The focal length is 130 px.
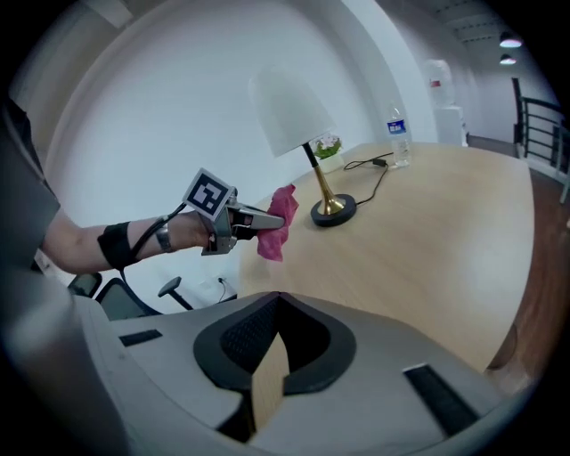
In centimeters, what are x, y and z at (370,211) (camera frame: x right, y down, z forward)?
(22.8, -3.0, 30.5)

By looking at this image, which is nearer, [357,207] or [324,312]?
[324,312]

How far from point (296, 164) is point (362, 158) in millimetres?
423

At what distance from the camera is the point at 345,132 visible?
2.748 feet

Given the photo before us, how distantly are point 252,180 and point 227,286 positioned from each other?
97.3 cm

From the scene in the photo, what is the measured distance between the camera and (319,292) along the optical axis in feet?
0.699

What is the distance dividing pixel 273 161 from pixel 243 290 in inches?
30.98

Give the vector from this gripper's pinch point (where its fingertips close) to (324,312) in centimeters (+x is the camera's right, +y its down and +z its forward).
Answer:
(3.5, 0.5, -3.1)

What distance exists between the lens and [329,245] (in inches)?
11.50

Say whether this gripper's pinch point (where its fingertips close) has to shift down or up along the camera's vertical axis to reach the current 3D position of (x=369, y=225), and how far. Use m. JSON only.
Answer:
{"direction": "up", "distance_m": 0.047}

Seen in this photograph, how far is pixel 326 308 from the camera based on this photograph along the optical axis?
0.080 m

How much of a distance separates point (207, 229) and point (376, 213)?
378 mm

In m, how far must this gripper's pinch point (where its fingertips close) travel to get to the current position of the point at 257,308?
0.029

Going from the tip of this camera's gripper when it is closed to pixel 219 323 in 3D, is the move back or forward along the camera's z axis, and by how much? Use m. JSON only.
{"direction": "back", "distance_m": 0.048}

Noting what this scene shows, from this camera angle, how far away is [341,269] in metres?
0.228

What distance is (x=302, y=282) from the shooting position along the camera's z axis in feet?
0.808

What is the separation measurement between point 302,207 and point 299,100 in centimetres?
36.1

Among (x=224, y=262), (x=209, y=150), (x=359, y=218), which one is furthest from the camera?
(x=224, y=262)

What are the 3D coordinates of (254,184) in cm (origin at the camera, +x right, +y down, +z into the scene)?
(-18.7, -25.9, 86.9)

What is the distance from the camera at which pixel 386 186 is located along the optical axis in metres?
0.347

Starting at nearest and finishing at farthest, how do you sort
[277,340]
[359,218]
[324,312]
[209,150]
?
[324,312]
[277,340]
[359,218]
[209,150]

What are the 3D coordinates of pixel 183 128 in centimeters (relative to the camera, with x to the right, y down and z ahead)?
(-62.7, -60.4, 62.9)

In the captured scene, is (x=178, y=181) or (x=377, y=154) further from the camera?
(x=178, y=181)

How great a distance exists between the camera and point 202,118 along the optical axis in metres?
0.637

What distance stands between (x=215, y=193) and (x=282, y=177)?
0.744m

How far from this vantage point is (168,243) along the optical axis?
21.0 cm

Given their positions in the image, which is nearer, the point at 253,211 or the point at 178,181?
the point at 253,211
